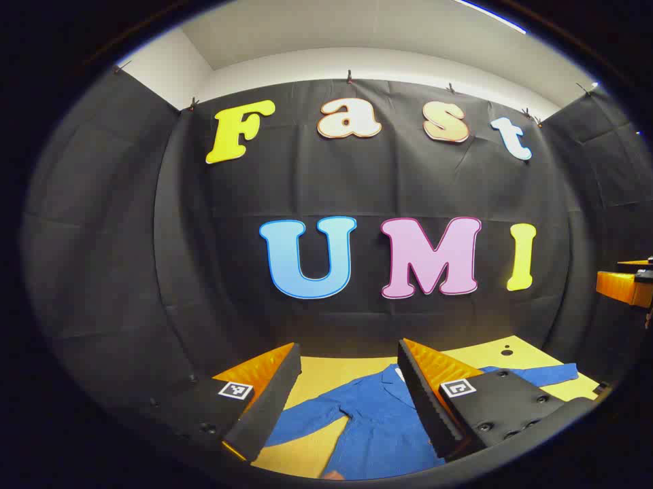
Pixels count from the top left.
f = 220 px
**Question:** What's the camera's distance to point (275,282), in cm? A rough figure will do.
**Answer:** Point (275,282) sits about 75 cm away.

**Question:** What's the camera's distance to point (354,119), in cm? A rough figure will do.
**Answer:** Point (354,119) sits about 68 cm away.

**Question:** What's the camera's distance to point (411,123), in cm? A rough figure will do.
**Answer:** Point (411,123) sits about 66 cm away.

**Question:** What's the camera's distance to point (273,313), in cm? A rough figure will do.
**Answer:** Point (273,313) sits about 78 cm away.

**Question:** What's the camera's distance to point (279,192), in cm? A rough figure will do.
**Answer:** Point (279,192) sits about 72 cm away.

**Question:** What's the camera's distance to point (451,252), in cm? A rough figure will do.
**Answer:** Point (451,252) sits about 65 cm away.

